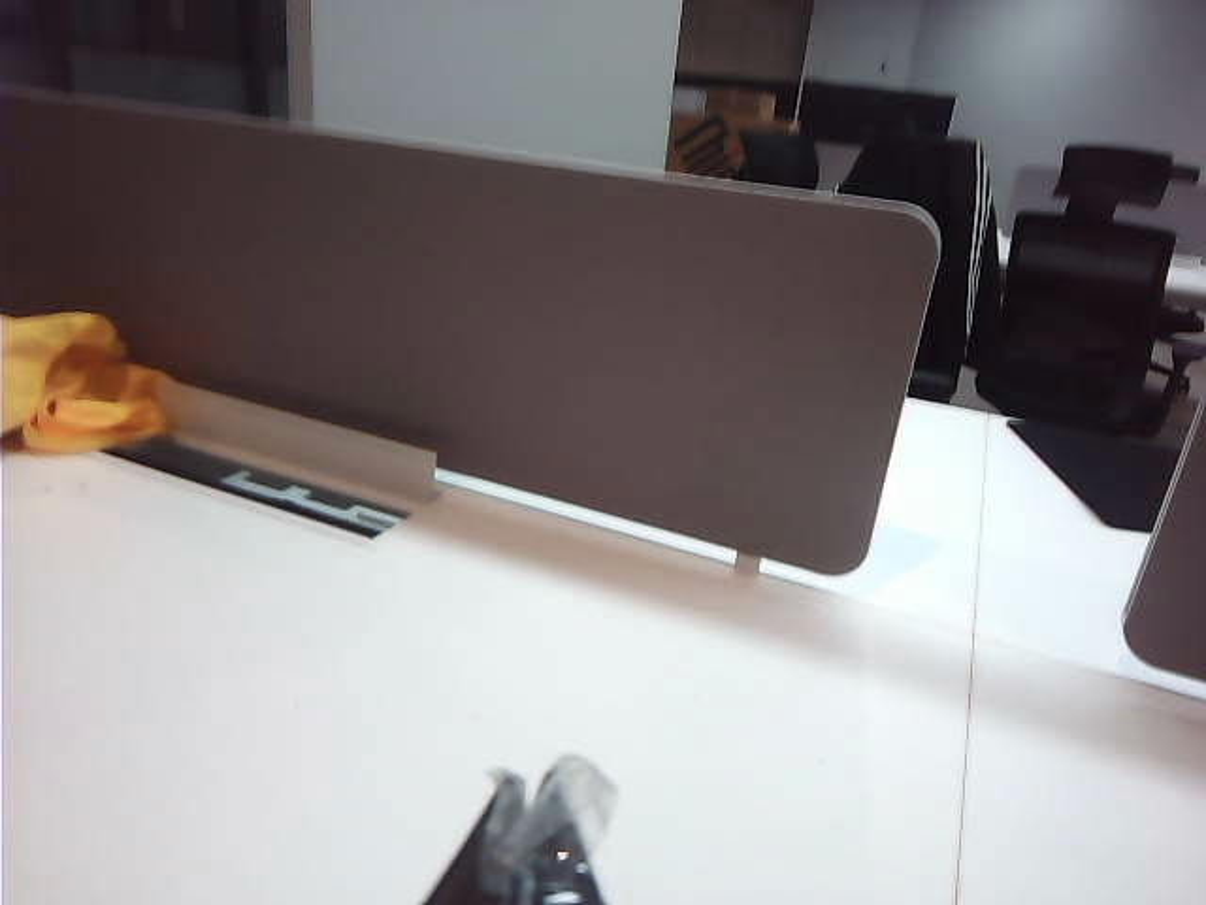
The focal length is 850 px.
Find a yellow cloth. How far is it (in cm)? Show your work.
Pixel: (78, 396)
Endpoints: (84, 313), (84, 449)
Size in pixels = 449 - 313 = 136 px
Real size ≈ 14.3 cm
Distance = focal length * real size / size in pixels = 850 * 14.3 / 136 = 89.4 cm
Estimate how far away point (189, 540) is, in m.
0.754
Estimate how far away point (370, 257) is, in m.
0.833
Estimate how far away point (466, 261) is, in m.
0.793
